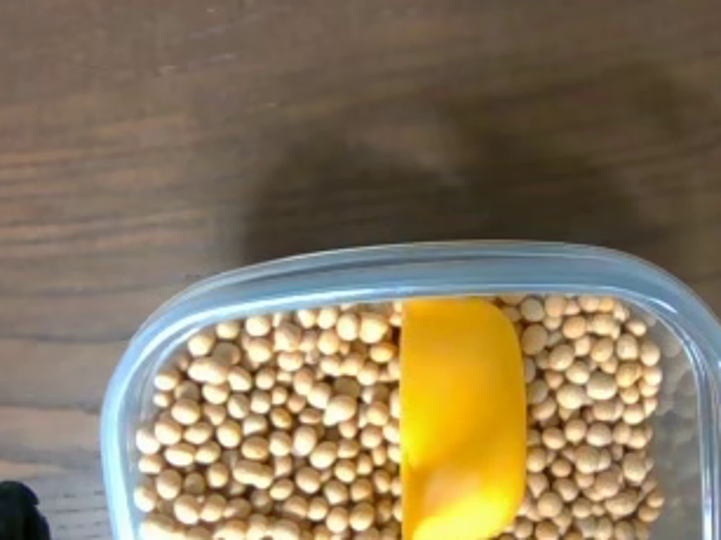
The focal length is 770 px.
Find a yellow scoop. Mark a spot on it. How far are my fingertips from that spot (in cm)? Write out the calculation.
Where the fingertips would meet: at (405, 539), depth ≈ 9.5 cm
Yellow scoop: at (463, 358), depth ≈ 19.5 cm
Ahead = object depth − fingertip depth = 19.5 − 9.5 = 10.0 cm
Right of the fingertips ≈ 1.5 cm
Down from the fingertips ≈ -1.0 cm
Distance = √(ahead² + right² + down²) = √(10.0² + 1.5² + (-1.0)²) = 10.2 cm
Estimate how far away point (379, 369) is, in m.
0.20
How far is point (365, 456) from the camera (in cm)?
20.5
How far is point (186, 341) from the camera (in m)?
0.19
